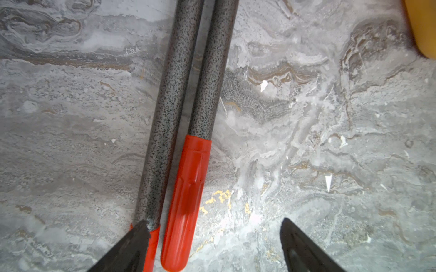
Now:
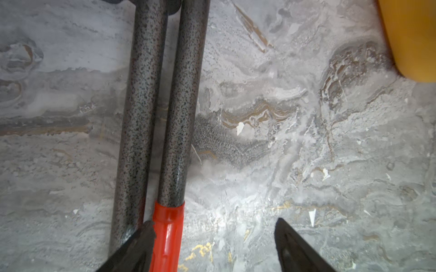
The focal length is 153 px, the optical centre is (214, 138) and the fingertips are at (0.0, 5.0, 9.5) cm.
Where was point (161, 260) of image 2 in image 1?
[187, 185]
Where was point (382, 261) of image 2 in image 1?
[398, 241]
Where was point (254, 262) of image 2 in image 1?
[269, 217]
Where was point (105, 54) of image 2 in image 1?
[151, 5]
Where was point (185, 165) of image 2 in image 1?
[214, 109]
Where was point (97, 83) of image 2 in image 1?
[142, 30]
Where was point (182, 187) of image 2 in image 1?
[211, 124]
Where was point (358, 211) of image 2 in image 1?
[374, 183]
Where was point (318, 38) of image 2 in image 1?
[341, 11]
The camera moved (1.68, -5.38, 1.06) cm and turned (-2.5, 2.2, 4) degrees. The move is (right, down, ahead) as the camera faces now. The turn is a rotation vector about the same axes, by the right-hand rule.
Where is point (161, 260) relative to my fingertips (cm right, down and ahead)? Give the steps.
Match in image 1: (187, 185)
Lens distortion: small
With the camera's turn undone = (187, 185) rotated by (2.5, -2.2, -4) degrees = (184, 180)
Disparity in y = 180 − 260 = -80 px
Pixels from centre = 180 − 138 = 42 px
Depth = (focal length × move down − pixels from centre × move ahead) ÷ disparity = (153 × (-5.38) − 42 × 1.06) ÷ (-80) = (-823.14 − 44.52) ÷ (-80) = -867.66 ÷ (-80) = 10.8 cm
Right of the camera ≈ -3.8 cm
Down from the camera ≈ 8.1 cm
From the fingertips = (right, down, depth) − fingertips = (-3.8, 8.1, 10.8) − (0.0, 5.0, 9.5) = (-3.8, 3.1, 1.3) cm
Between the fingers? no
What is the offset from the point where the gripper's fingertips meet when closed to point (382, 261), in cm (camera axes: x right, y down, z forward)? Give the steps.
Match in image 1: (398, 241)
Lens distortion: small
With the camera's turn undone = (398, 241) rotated by (2.5, -2.2, -4) degrees = (386, 216)
Disparity in y = 216 − 261 = -45 px
Pixels from centre = 216 − 138 = 78 px
Depth = (focal length × move down − pixels from centre × move ahead) ÷ disparity = (153 × (-5.38) − 78 × 1.06) ÷ (-45) = (-823.14 − 82.68) ÷ (-45) = -905.82 ÷ (-45) = 20.1 cm
Right of the camera ≈ 22.1 cm
Down from the camera ≈ 15.2 cm
From the fingertips = (right, down, depth) − fingertips = (22.1, 15.2, 20.1) − (0.0, 5.0, 9.5) = (22.1, 10.2, 10.6) cm
Between the fingers? no
